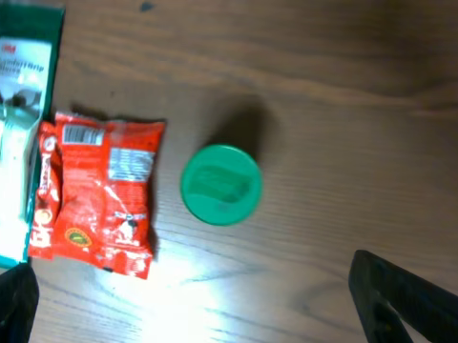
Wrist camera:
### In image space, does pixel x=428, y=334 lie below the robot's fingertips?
yes

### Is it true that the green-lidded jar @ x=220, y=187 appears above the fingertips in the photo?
yes

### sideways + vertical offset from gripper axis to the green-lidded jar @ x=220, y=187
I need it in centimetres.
2.7 centimetres right / 4.3 centimetres down

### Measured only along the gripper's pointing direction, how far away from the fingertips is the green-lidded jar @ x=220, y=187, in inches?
5.7 inches

